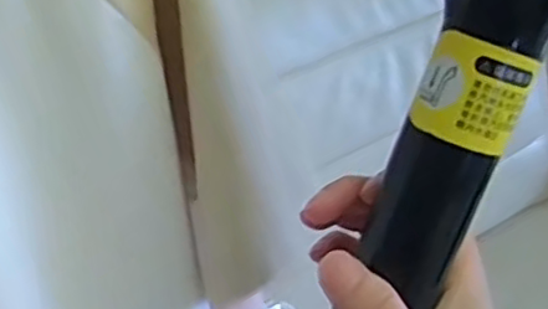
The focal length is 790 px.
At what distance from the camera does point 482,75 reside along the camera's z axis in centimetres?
25.8

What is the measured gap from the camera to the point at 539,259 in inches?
52.13

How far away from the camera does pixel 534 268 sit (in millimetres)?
1323

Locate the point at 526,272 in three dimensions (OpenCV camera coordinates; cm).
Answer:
(43.5, 20.3, 132.6)

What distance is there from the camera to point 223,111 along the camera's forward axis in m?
0.366

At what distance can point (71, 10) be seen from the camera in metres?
0.322

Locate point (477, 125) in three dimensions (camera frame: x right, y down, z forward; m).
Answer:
(0.069, -0.010, 0.262)

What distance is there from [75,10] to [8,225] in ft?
0.304

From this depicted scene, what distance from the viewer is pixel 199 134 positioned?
1.226ft

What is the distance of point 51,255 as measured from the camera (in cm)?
35.0

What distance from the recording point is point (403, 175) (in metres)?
0.276

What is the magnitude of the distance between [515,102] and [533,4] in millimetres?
38

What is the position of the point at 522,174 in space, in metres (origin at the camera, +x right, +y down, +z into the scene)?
(0.463, 0.037, 1.436)

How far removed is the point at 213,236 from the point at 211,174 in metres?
0.035

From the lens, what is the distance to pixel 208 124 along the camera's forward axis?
14.56 inches
